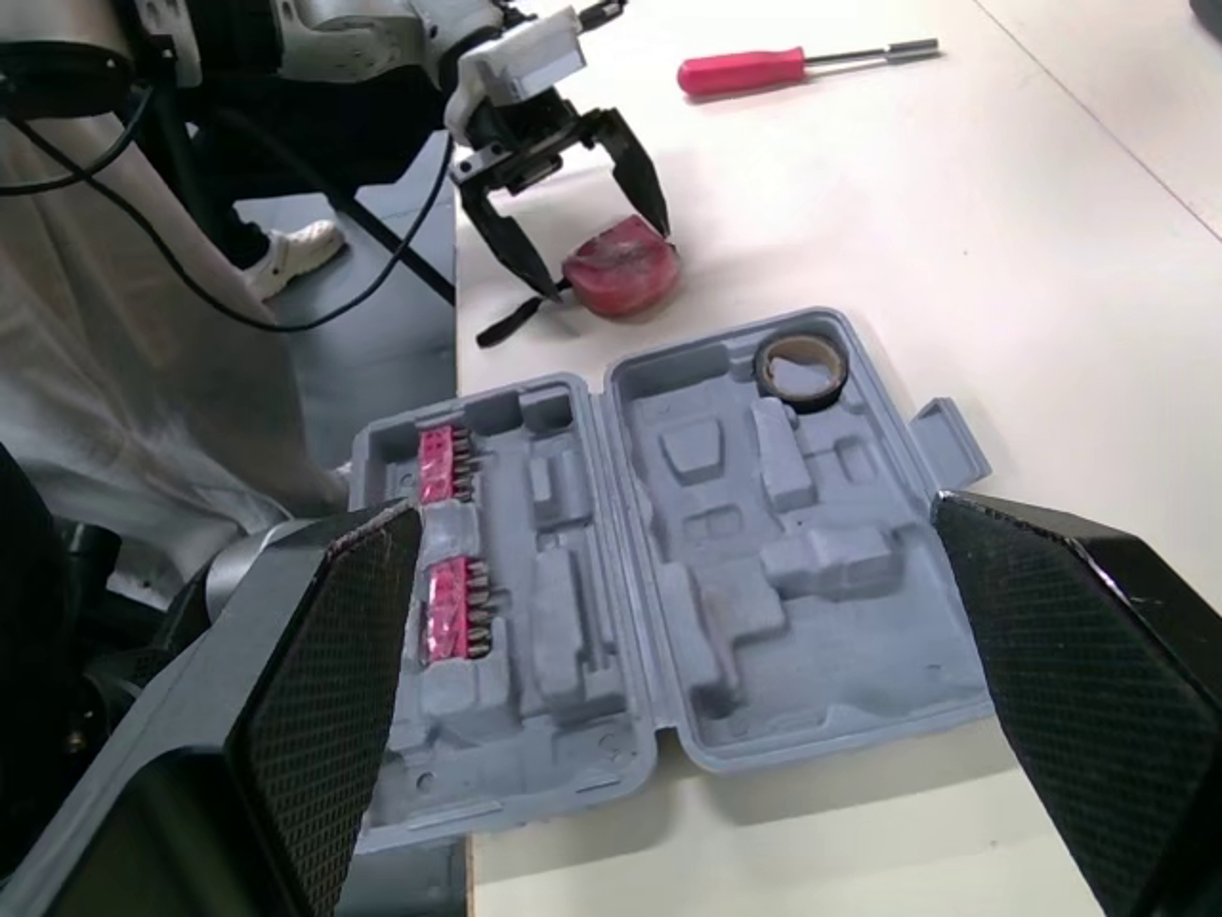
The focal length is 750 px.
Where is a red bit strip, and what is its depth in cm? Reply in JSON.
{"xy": [455, 616], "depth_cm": 30.5}
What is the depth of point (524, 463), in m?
0.36
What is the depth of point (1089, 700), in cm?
7.0
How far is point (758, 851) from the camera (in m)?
0.25
